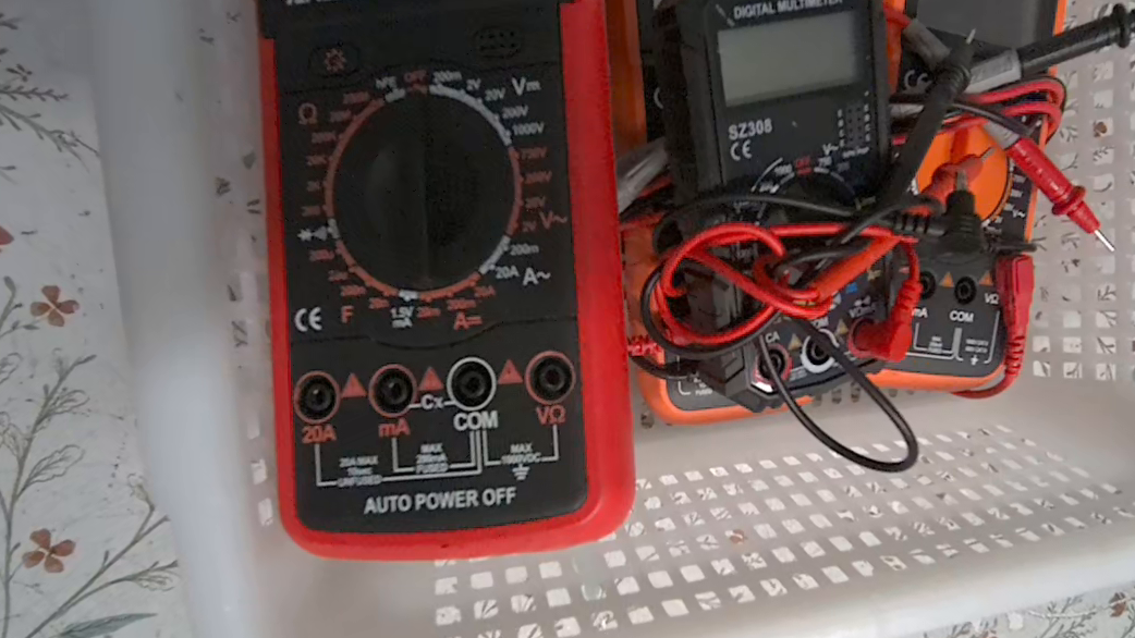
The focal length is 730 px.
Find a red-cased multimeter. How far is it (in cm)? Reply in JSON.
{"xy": [450, 353], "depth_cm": 17.2}
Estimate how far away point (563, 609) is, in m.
0.210
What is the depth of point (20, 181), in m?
0.232
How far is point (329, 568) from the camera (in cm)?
18.7
